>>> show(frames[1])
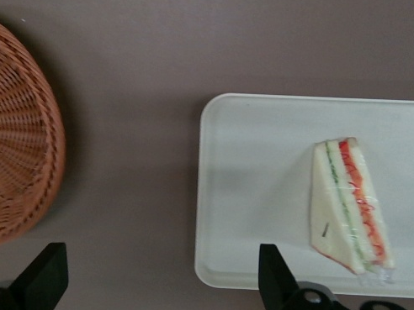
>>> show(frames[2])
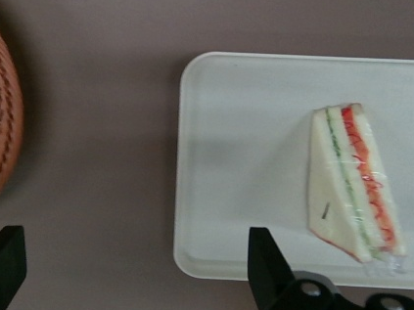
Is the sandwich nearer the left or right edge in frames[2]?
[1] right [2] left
[1] right
